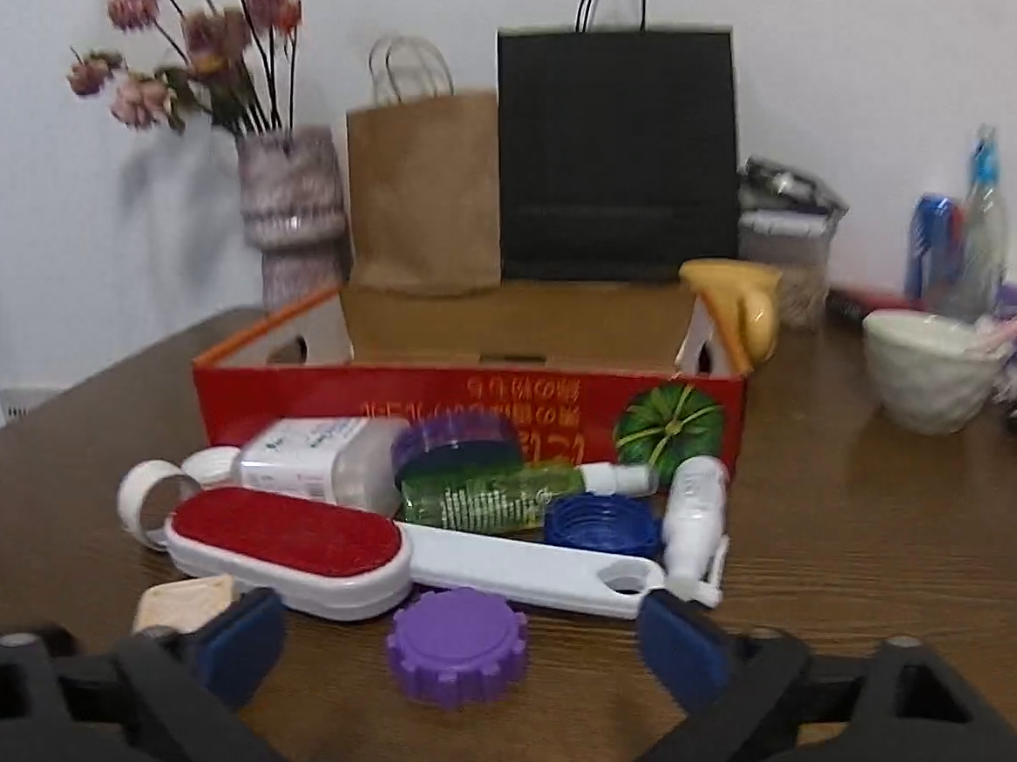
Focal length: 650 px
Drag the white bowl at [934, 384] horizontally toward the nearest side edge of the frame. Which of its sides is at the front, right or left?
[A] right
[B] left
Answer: A
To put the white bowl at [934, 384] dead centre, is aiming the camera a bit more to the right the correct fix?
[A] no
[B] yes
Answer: B
